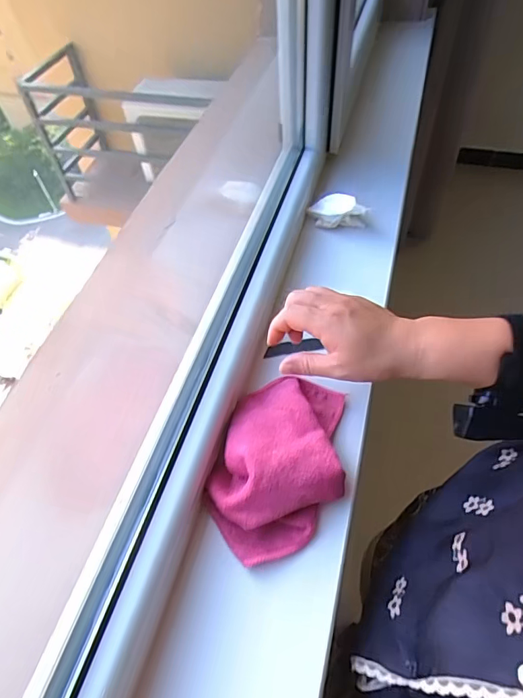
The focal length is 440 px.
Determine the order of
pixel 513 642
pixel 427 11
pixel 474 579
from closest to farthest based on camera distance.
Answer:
pixel 513 642, pixel 474 579, pixel 427 11

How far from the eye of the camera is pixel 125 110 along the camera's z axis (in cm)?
208.6

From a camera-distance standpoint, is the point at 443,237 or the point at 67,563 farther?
the point at 443,237

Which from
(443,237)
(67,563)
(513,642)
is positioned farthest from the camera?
(443,237)

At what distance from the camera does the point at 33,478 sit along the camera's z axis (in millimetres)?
443

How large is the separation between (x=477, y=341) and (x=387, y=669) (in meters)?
0.26

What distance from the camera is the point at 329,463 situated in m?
0.37

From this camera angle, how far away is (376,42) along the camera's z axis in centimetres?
91.8

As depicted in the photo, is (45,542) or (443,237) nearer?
(45,542)

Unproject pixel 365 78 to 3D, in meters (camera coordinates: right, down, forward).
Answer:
(0.249, -0.647, 1.042)

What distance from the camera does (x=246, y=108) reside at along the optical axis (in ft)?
2.82

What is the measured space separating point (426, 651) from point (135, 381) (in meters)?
0.35

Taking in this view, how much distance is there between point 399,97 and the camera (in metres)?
1.22

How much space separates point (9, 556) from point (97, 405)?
0.15 meters

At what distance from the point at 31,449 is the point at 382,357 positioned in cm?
36.2

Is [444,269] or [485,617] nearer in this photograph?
[485,617]

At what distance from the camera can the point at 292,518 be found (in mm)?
374

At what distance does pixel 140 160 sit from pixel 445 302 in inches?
65.11

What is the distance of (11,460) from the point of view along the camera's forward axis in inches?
17.90

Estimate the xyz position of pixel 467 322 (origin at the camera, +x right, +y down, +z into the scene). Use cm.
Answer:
(17.9, -2.3, 38.0)

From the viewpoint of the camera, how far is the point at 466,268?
6.783 ft

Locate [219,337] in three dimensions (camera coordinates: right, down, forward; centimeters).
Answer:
(-4.5, -1.3, 47.0)

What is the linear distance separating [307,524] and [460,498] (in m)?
0.14
